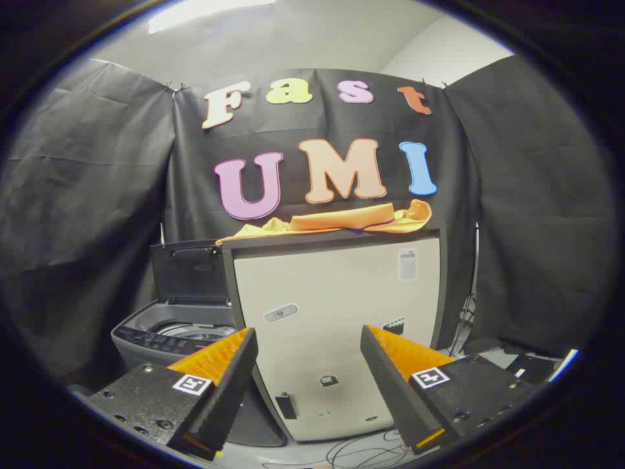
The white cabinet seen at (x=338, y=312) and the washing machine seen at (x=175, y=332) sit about 55 cm from each other.
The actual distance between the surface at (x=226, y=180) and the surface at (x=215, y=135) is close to 28 cm.
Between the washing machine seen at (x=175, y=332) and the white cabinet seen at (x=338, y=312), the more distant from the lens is the washing machine.
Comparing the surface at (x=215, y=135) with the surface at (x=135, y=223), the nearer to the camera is the surface at (x=135, y=223).
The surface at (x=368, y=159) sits 81 cm from the camera.
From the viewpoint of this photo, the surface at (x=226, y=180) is 83 cm away.
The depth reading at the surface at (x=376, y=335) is 13 cm.
